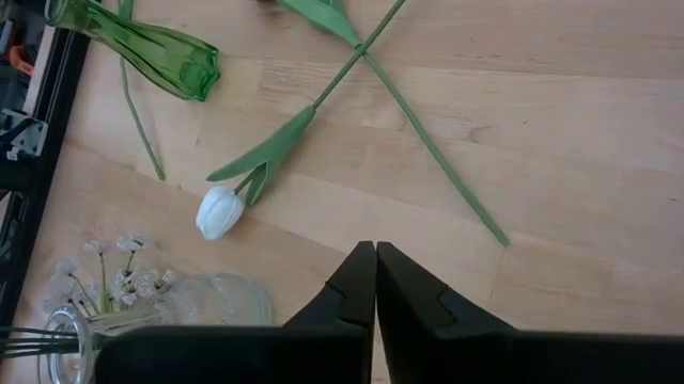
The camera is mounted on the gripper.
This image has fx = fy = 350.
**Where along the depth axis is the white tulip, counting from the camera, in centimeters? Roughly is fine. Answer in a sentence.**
I'd estimate 28 centimetres.

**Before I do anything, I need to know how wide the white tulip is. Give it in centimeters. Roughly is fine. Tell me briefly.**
About 4 centimetres, judging by the image.

